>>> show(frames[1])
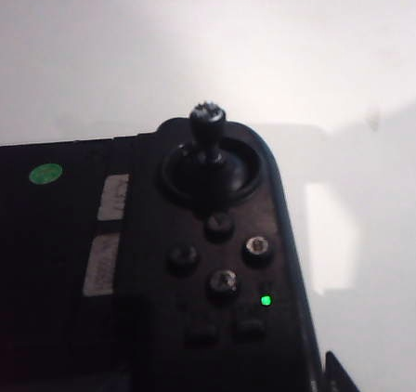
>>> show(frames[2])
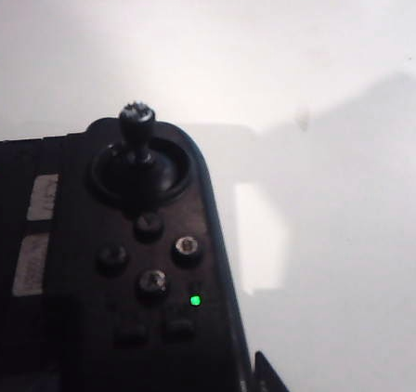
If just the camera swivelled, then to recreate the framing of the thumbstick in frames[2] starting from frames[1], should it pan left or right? Right.
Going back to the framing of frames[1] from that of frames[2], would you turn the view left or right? Left.
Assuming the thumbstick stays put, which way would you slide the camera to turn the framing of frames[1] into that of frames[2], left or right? Right.
